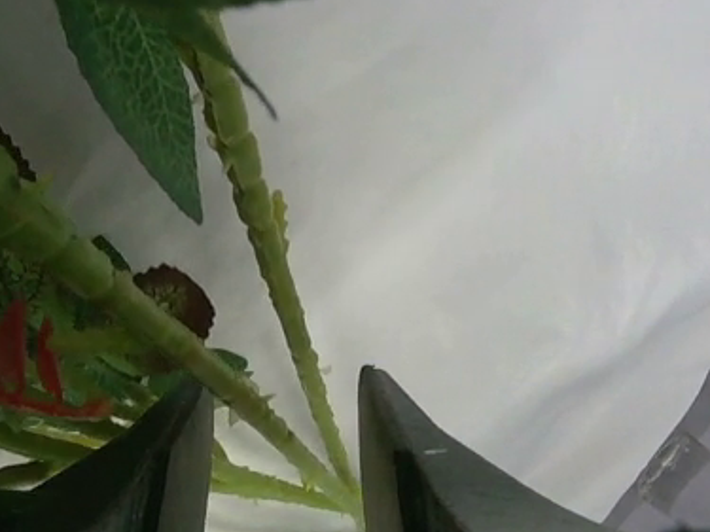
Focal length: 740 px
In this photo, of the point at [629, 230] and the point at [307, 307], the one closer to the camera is the point at [307, 307].
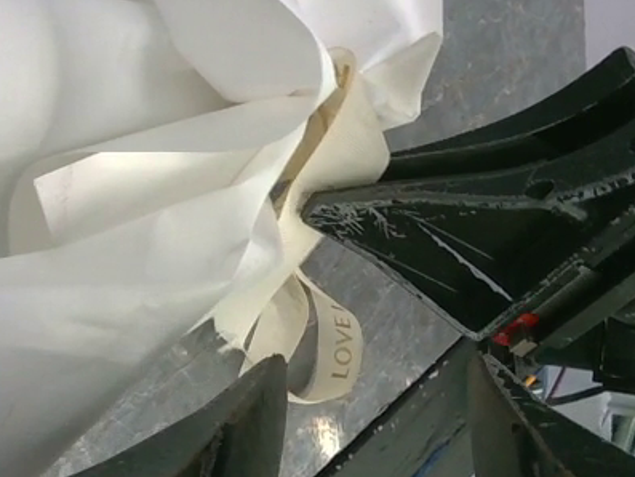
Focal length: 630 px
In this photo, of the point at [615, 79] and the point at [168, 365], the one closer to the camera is the point at [615, 79].
